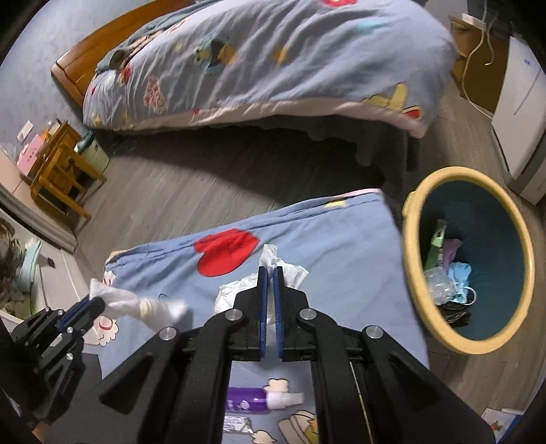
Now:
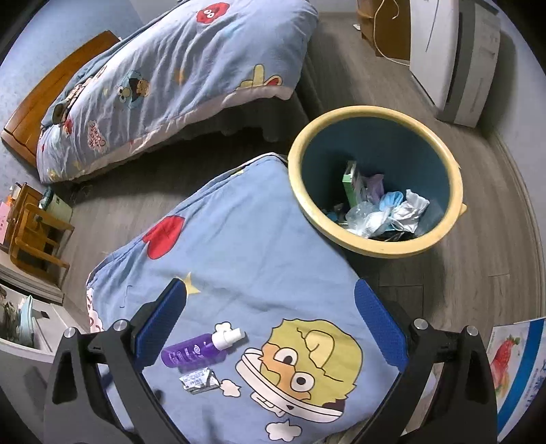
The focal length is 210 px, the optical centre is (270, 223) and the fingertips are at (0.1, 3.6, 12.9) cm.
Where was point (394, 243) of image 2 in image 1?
[473, 342]
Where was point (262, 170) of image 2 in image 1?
[370, 213]
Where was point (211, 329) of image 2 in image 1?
[263, 381]
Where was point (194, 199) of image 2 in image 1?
[276, 220]
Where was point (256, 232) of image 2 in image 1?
[350, 291]
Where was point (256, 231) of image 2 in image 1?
[349, 289]
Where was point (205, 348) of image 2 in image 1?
[253, 404]
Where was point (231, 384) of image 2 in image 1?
[266, 436]
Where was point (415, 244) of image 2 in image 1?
[486, 346]
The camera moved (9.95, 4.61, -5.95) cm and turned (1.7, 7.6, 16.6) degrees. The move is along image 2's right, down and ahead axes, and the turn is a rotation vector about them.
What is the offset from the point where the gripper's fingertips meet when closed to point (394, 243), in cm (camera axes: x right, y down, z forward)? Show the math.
In image 1: (473, 342)
Lens distortion: too large to triangulate
Depth by eye: about 20.1 cm
Right of the camera: about 13.7 cm
Down from the camera: about 2.2 cm
From the fingertips = (right, down, depth) - fingertips = (13.7, 2.2, 20.1) - (0.1, 3.6, 12.9) = (13.6, -1.4, 7.2) cm
Between the fingers? no
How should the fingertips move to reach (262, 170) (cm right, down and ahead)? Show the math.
In image 1: (370, 213)
Lens distortion: too large to triangulate
Depth by eye: about 32.5 cm
Right of the camera: about -1.3 cm
Down from the camera: about -8.4 cm
From the fingertips = (right, down, depth) - fingertips = (-1.3, -8.4, 32.5) - (0.1, 3.6, 12.9) = (-1.4, -12.0, 19.6) cm
Between the fingers? no
